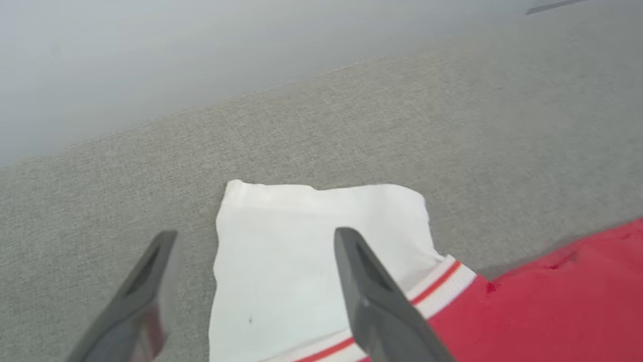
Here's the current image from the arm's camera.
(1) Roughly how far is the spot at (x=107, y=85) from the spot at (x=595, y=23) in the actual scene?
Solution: Approximately 50.3 cm.
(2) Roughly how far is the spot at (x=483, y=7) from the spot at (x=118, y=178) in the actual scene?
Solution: Approximately 51.3 cm.
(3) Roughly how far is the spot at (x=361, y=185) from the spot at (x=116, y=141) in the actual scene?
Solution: Approximately 19.1 cm.
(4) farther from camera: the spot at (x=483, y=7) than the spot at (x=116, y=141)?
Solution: yes
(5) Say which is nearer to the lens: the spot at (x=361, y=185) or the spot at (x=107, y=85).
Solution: The spot at (x=361, y=185), by the look of it.
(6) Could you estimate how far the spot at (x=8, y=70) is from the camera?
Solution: Roughly 33.6 cm from the viewpoint.
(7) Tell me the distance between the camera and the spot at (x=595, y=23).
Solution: It's 39.9 cm away.
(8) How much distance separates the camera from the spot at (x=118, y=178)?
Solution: 26.4 cm from the camera.
